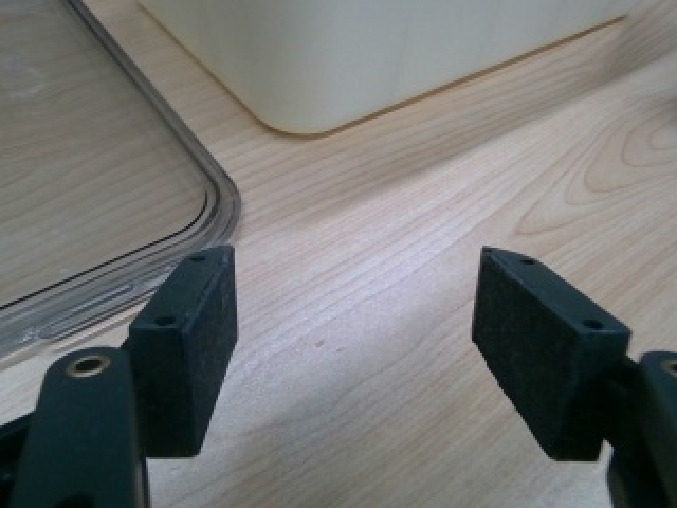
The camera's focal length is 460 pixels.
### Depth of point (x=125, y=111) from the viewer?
Looks like 20.0 cm.

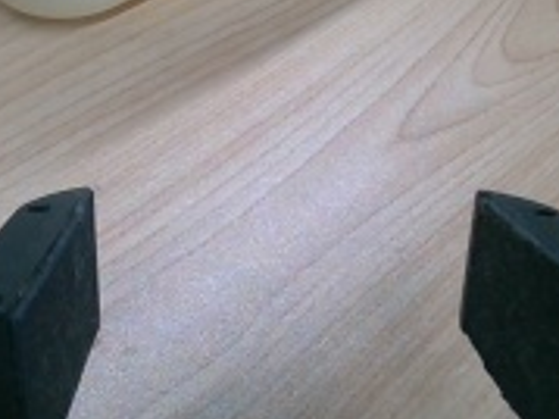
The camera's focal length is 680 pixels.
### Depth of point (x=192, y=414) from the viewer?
Looks like 12.3 cm.

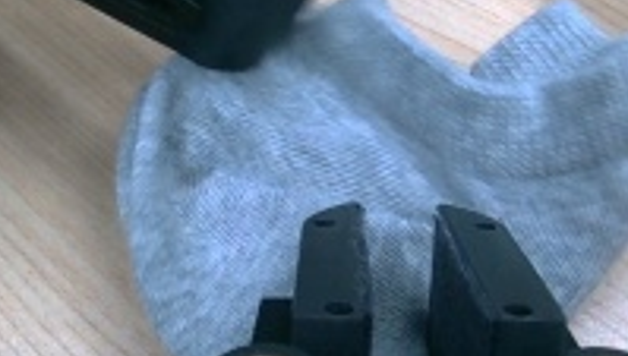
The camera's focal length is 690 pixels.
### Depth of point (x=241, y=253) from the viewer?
Looks like 9.8 cm.

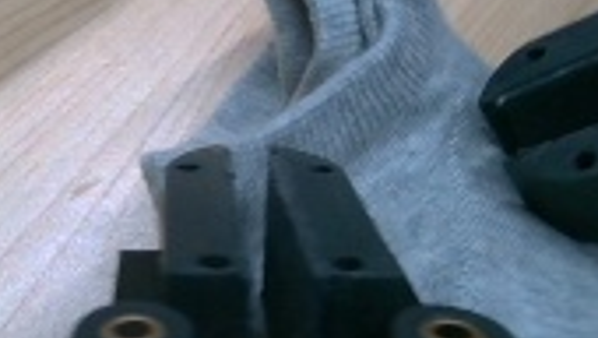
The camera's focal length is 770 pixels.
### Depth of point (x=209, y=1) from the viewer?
Looks like 16.9 cm.

